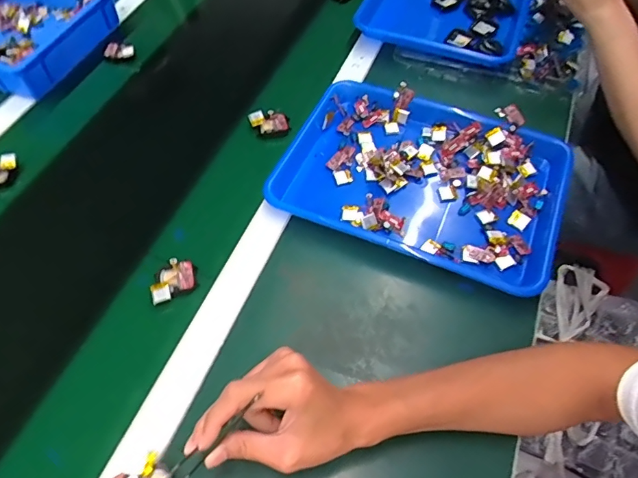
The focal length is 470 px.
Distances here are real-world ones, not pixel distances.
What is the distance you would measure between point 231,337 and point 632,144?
580 mm

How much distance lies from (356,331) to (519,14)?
1.957 feet

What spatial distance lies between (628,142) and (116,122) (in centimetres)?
112.2

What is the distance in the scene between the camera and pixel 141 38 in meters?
0.765

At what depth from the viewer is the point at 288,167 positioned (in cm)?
58.5

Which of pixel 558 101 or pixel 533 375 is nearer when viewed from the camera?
pixel 533 375

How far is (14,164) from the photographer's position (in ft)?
2.034

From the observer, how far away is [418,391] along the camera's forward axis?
1.321ft

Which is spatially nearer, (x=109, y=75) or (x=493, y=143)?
(x=493, y=143)

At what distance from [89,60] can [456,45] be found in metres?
0.567

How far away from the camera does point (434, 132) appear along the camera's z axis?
632 millimetres

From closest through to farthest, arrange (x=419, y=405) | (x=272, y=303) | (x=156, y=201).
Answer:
(x=419, y=405), (x=272, y=303), (x=156, y=201)

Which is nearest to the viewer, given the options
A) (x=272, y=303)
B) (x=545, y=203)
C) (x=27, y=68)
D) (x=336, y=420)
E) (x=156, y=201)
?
(x=336, y=420)

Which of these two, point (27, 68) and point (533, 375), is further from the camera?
point (27, 68)

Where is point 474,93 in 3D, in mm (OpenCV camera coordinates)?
(237, -222, 730)

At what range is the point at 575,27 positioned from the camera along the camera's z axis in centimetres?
75.7

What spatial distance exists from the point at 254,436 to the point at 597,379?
288 mm

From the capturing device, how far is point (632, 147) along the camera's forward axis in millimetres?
641

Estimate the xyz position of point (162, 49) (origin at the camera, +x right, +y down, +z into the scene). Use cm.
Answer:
(-41.1, -49.5, 124.4)

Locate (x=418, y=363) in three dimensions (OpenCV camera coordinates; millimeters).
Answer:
(100, 126, 473)

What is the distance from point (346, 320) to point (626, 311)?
0.554 m

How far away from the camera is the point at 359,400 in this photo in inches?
15.42

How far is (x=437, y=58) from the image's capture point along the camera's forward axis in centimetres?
71.8
